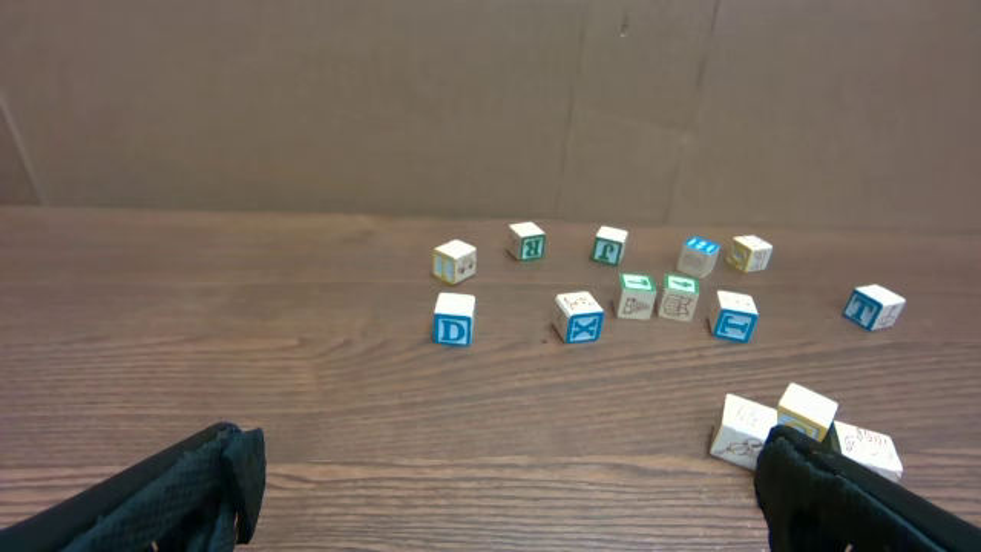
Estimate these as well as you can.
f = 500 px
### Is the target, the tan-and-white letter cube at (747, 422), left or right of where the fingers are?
Confirmed: right.

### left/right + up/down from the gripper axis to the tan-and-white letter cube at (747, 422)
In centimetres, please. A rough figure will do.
Go 16 centimetres right and 14 centimetres down.

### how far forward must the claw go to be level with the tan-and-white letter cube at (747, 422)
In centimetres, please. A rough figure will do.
Around 16 centimetres forward.

